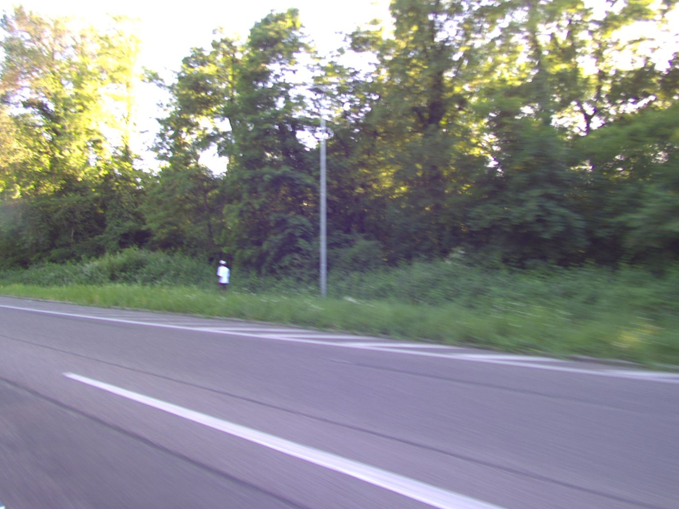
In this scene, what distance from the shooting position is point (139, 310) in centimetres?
1524

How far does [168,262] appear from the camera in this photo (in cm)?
2530

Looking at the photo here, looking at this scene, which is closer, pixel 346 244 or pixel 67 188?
pixel 346 244

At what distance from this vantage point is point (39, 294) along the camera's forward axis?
70.3 feet

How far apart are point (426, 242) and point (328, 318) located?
11006 millimetres

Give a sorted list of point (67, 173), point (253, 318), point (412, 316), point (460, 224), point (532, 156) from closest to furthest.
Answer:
point (412, 316)
point (253, 318)
point (532, 156)
point (460, 224)
point (67, 173)

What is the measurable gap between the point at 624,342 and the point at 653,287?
4.97 meters

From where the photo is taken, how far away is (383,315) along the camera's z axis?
34.9ft

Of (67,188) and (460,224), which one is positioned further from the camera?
(67,188)

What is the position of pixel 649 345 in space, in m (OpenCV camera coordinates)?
(5.07, 1.46, 7.60)

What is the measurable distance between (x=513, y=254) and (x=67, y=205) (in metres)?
35.4

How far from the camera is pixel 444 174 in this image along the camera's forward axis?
1000 inches

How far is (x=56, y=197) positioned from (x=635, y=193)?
4072cm

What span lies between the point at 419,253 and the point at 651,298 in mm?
9787

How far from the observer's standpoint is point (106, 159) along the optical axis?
33255 mm

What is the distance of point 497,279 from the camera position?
47.1ft

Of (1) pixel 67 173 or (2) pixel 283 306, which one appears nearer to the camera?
(2) pixel 283 306

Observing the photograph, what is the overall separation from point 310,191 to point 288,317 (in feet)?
39.1

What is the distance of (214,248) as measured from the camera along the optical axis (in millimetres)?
28386

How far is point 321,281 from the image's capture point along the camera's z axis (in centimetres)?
1946

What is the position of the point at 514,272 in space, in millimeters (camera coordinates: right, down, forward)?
(5969, 580, 15544)

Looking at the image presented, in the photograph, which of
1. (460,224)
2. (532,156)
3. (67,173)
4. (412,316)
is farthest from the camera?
(67,173)

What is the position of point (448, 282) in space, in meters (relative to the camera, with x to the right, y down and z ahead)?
(3.68, 0.94, 15.31)
